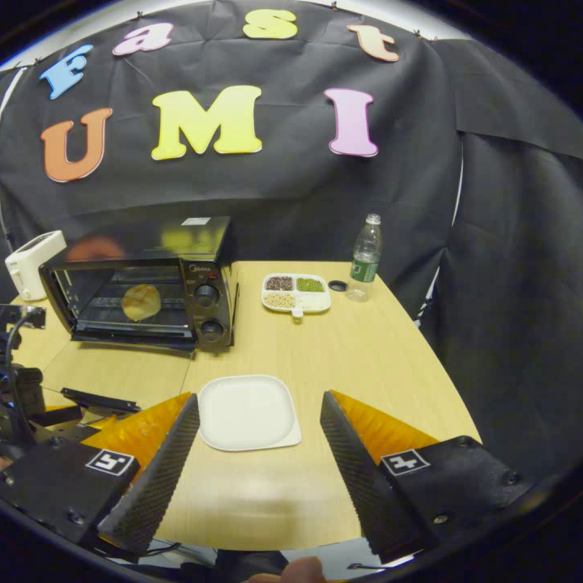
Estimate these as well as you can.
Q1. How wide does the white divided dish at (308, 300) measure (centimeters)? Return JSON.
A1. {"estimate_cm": 15.5}

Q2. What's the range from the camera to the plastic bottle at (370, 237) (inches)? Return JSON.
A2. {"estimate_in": 19.1}

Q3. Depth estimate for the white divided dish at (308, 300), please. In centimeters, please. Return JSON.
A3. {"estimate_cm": 55.8}

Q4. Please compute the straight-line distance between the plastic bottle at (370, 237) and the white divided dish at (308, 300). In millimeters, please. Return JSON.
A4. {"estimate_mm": 204}

